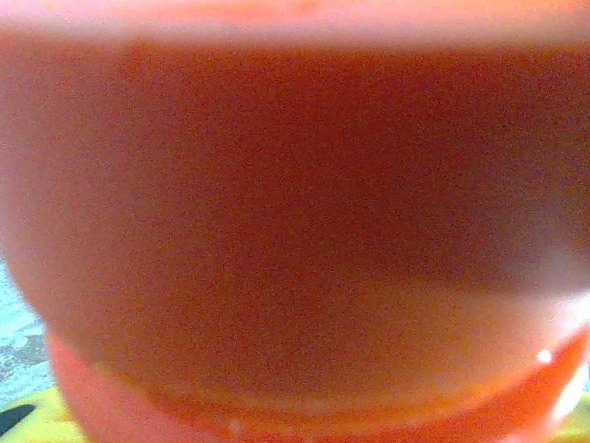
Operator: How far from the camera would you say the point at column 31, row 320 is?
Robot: approx. 33.2 cm
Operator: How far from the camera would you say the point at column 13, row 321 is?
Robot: approx. 32.8 cm
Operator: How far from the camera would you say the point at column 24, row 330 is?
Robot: approx. 32.5 cm
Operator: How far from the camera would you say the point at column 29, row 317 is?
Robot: approx. 33.3 cm
